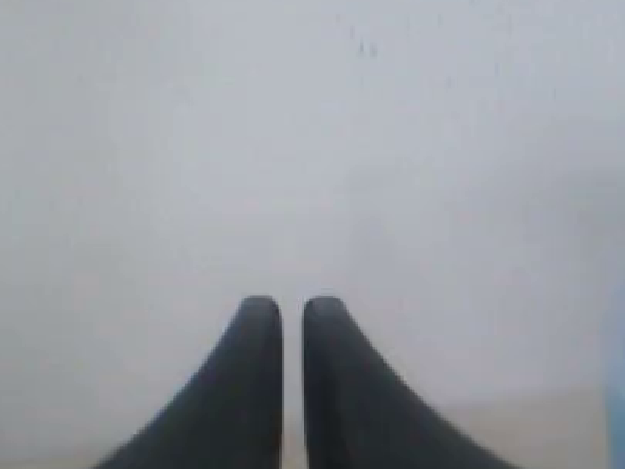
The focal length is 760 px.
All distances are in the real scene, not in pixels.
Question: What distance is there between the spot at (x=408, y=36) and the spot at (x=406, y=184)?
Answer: ~12.4 cm

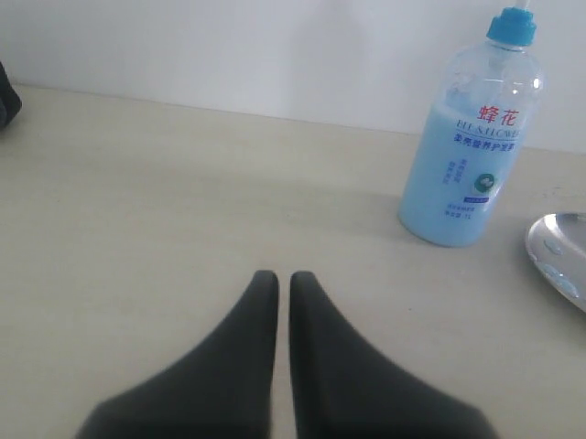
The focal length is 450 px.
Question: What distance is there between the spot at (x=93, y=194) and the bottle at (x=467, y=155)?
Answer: ~36.3 cm

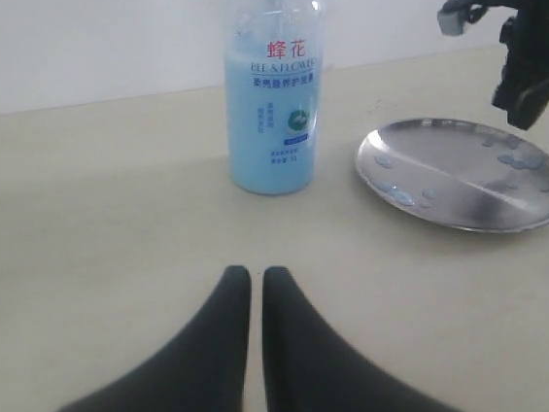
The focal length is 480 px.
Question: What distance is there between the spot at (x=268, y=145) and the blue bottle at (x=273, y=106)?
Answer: ~3.8 cm

